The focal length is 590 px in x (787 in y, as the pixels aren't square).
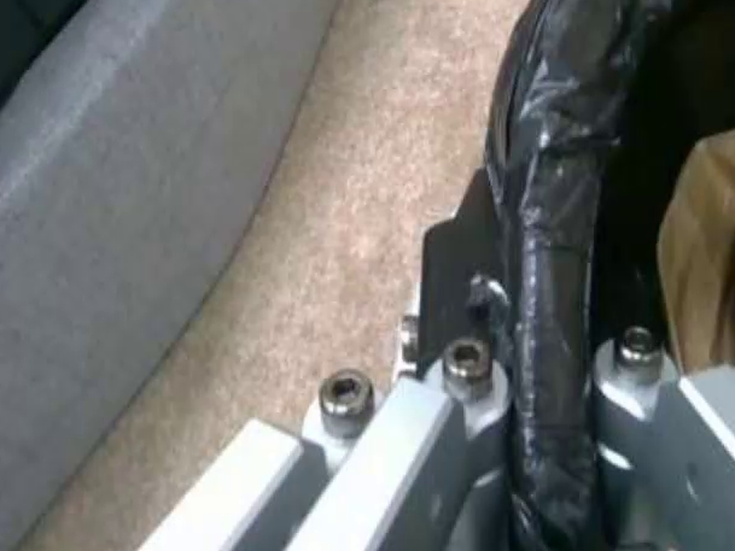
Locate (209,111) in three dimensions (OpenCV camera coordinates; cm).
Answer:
(-11.9, -9.5, 45.7)

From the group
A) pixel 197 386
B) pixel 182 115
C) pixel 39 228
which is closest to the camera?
pixel 39 228

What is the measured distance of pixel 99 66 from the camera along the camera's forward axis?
0.376 m

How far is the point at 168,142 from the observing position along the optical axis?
43.3cm

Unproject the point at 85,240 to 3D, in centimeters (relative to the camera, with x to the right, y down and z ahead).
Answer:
(-18.3, -1.8, 40.6)

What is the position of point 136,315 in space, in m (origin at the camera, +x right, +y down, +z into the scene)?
(-0.174, 0.021, 0.472)

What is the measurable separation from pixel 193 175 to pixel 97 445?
18.5cm

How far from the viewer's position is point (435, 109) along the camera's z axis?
53.2cm

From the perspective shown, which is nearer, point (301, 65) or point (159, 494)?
point (159, 494)

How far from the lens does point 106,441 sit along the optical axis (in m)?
0.505

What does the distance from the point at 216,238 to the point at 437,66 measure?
233 mm

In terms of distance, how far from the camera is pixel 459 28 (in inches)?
22.20

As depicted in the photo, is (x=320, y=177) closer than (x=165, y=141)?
No

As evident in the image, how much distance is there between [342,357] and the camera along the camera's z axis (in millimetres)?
470

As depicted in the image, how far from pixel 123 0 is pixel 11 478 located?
10.39 inches

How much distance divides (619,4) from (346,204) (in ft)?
1.364

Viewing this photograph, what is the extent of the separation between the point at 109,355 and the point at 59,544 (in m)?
0.117

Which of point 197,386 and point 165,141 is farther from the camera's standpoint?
point 197,386

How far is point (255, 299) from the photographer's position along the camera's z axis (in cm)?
51.2

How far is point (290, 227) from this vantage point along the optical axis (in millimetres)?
528

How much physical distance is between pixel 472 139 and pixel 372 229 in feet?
0.352

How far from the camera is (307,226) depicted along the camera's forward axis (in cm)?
52.4

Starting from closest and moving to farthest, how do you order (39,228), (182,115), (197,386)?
(39,228) < (182,115) < (197,386)
